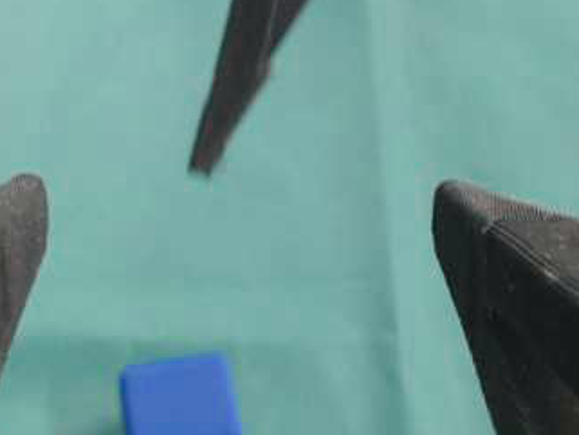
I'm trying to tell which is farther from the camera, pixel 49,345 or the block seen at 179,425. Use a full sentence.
Between the block seen at 179,425 and pixel 49,345, the one that lies farther from the camera is pixel 49,345.
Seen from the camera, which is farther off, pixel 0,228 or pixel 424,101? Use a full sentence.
Ranking pixel 0,228 and pixel 424,101 by depth, the farther comes out as pixel 424,101.
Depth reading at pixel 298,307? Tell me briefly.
In camera coordinates, pixel 298,307 has a depth of 472 millimeters.
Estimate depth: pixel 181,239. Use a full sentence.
Relative to the camera, pixel 181,239 sits at a depth of 486 millimeters.
